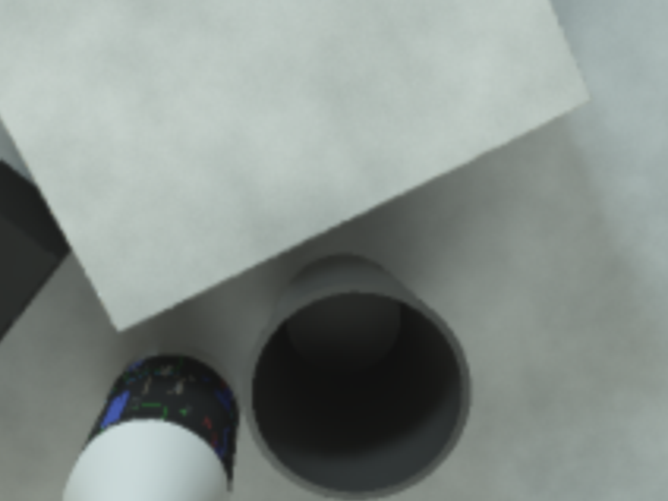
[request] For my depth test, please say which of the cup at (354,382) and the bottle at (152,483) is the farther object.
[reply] cup
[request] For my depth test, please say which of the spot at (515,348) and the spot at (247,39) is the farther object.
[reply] spot at (515,348)
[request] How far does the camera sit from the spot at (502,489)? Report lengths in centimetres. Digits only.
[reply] 52
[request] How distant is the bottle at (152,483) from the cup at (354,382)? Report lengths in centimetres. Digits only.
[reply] 14
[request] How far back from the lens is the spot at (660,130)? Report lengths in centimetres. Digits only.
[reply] 49
